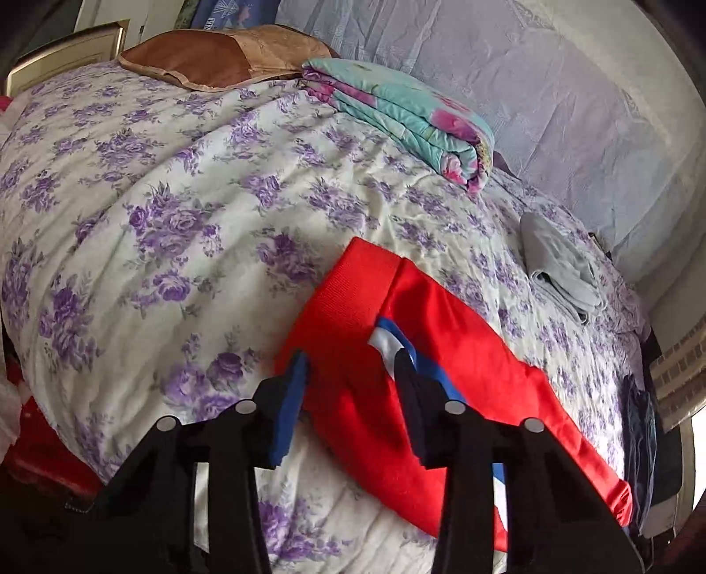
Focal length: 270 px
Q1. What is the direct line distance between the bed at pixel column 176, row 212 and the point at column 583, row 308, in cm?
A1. 64.7 cm.

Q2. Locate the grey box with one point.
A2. No grey box in view.

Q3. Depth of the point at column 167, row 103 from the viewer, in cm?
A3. 23.4 cm.

